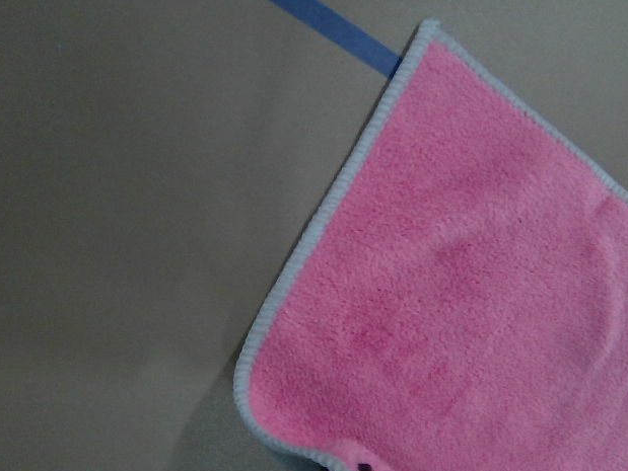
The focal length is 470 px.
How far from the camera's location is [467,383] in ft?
0.706

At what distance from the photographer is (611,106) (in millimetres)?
233

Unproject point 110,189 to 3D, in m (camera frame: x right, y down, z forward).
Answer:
(-0.069, -0.015, 0.159)

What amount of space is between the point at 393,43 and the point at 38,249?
151 mm

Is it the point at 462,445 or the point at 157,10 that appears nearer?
the point at 157,10

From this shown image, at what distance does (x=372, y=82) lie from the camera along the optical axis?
0.188 meters

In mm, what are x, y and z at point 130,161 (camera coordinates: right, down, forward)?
(-63, -25, 161)

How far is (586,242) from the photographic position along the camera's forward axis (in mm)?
233

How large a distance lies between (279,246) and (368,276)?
4.0 cm

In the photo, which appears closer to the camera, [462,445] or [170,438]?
[170,438]

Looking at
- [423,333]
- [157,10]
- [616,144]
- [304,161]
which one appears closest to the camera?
[157,10]

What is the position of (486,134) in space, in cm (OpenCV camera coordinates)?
(7.6, -4.5, 20.8)

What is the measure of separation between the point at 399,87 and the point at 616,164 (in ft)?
0.427

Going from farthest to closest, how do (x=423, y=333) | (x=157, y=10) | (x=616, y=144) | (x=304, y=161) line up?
(x=616, y=144) > (x=423, y=333) > (x=304, y=161) > (x=157, y=10)

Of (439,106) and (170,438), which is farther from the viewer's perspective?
(439,106)

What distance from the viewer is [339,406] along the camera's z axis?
7.66 inches

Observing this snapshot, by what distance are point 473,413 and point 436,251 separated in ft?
0.262

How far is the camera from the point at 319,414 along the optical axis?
0.192 metres

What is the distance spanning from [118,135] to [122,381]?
0.283ft

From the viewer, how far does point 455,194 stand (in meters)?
0.203

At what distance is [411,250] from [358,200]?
32 millimetres

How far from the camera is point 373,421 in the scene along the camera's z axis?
7.88 inches

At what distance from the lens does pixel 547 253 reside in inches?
8.89
